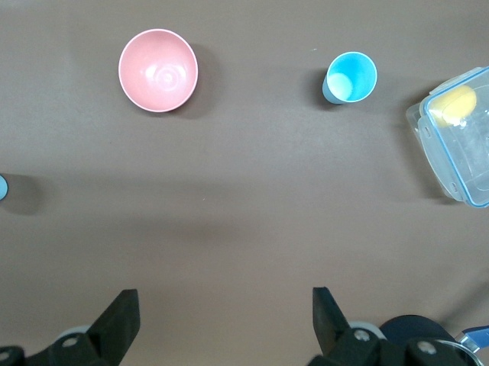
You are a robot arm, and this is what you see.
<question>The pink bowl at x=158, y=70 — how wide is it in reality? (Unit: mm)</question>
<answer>132 millimetres</answer>
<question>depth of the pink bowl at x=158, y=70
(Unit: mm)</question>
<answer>530 millimetres</answer>
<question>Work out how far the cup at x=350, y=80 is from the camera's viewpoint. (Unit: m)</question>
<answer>0.532 metres</answer>
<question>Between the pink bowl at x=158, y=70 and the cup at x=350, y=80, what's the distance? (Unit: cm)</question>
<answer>34.7 centimetres</answer>
